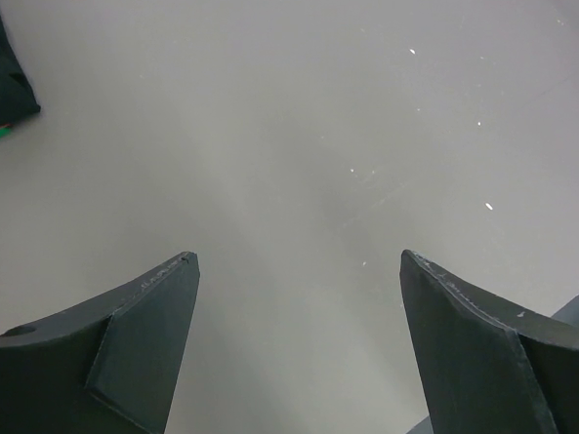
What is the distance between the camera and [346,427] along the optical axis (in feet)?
1.098

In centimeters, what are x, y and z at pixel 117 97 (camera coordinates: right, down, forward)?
(-17.5, -12.2, 38.7)

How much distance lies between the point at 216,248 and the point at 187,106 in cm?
14.8

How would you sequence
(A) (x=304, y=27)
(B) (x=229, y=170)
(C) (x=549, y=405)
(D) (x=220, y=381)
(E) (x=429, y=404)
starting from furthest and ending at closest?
(A) (x=304, y=27) > (B) (x=229, y=170) > (D) (x=220, y=381) > (E) (x=429, y=404) > (C) (x=549, y=405)

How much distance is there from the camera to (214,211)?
1.204 ft

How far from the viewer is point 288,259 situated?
1.183ft

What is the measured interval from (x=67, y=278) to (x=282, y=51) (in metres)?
0.310

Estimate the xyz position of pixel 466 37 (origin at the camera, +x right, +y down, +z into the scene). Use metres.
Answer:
(0.198, -0.202, 0.418)

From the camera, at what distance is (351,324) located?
0.352 metres

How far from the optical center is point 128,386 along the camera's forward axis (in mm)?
91

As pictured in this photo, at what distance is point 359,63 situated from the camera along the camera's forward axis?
1.331ft

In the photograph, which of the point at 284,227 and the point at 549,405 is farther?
the point at 284,227

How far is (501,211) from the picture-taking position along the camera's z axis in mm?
380

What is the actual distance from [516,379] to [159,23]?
45.1 centimetres

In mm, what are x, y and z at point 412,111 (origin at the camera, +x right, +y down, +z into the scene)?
(129, -111, 397)

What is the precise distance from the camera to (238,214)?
0.367 m

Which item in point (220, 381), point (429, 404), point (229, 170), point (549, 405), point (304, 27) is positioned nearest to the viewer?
point (549, 405)

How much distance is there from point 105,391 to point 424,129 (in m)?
0.383

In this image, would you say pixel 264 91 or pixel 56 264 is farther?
pixel 264 91

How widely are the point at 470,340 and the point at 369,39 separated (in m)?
0.398

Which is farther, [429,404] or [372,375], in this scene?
[372,375]

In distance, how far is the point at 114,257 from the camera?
354mm

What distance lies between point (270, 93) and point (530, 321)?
356 millimetres
